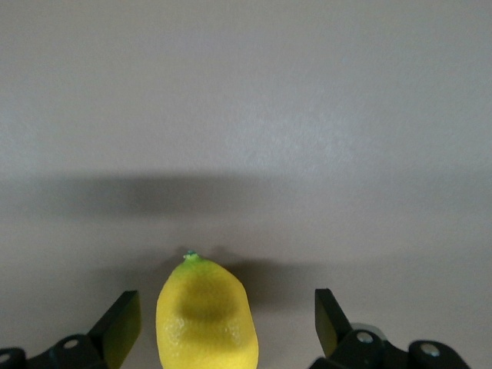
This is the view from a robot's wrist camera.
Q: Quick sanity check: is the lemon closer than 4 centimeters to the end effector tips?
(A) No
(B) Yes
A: B
